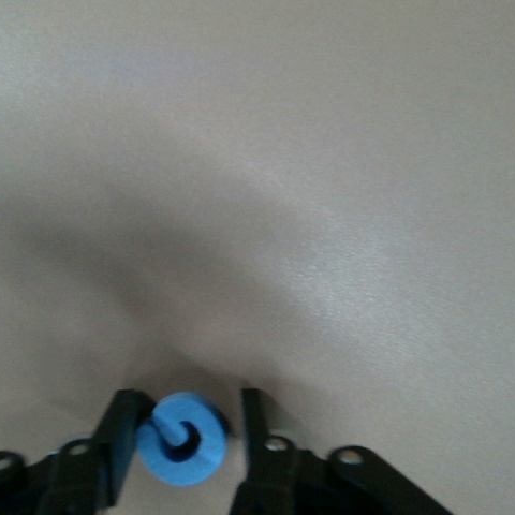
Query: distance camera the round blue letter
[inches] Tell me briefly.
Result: Roughly 5.7 inches.
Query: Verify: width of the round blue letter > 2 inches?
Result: nope
